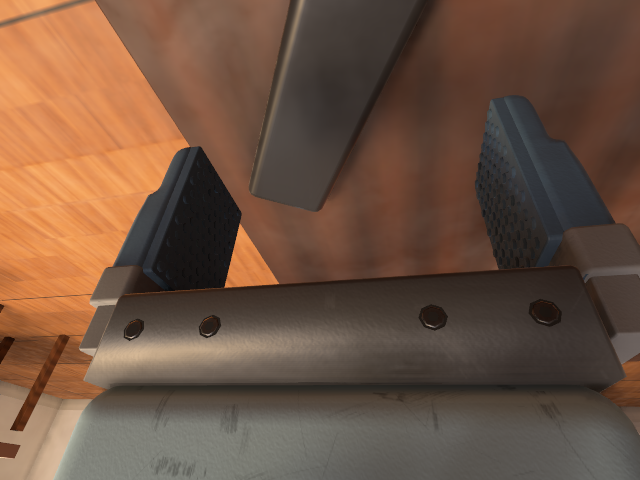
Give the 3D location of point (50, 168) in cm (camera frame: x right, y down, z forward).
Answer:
(-63.4, -16.8, 82.1)

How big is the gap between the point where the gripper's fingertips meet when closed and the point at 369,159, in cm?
8.5

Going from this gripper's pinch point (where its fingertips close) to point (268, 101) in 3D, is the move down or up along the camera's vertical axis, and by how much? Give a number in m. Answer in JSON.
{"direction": "up", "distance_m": 0.040}

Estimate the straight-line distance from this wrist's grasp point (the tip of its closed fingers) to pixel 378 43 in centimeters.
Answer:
5.6

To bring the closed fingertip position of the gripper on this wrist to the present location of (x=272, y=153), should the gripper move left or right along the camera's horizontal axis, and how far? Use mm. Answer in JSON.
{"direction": "left", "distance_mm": 34}

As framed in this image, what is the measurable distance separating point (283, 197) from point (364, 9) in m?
0.112

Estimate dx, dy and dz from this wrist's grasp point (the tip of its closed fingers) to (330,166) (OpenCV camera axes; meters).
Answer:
(-0.002, -0.014, 0.066)

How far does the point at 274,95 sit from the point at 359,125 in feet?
0.142

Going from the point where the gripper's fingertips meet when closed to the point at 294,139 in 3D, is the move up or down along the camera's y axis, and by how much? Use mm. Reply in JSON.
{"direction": "up", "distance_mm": 25}

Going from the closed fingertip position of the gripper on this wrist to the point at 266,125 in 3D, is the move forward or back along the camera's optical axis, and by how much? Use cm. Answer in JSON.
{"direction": "forward", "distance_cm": 4.9}

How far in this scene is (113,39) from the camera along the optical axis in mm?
573

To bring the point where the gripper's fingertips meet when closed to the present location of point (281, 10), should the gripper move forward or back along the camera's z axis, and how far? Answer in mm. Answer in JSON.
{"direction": "forward", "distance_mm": 18}

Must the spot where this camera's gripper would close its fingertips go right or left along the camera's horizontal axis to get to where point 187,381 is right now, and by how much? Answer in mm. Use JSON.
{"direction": "left", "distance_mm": 33}

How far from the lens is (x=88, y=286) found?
4.295 feet

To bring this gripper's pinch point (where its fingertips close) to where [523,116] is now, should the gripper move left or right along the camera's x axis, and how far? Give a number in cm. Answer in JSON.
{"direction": "right", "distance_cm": 4.7}

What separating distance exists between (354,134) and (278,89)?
0.142 feet

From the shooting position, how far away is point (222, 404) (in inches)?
2.38

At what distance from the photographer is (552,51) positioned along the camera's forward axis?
0.503ft

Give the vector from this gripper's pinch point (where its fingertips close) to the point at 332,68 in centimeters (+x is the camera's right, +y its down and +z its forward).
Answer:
(-0.3, -4.7, 2.2)

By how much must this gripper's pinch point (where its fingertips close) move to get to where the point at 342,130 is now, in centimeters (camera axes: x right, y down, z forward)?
(0.3, -2.8, 4.7)
